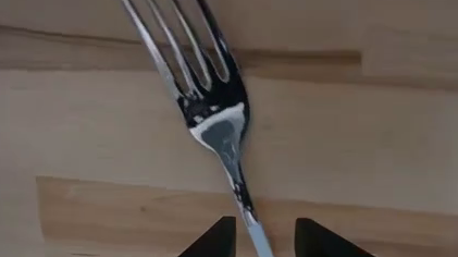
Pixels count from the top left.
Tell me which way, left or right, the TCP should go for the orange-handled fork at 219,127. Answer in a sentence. Aligning the TCP with the orange-handled fork at 219,127 requires a shift to the left.
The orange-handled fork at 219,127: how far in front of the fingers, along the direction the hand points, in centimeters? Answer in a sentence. Along the tool axis, the orange-handled fork at 219,127 sits beyond the tool tip by 3.1 centimetres.
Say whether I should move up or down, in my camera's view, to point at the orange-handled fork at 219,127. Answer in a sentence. To line up on the orange-handled fork at 219,127, the camera view shows the gripper should go up.
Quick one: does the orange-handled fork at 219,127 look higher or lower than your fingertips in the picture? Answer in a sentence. In the picture, the orange-handled fork at 219,127 appears higher than the fingertips.
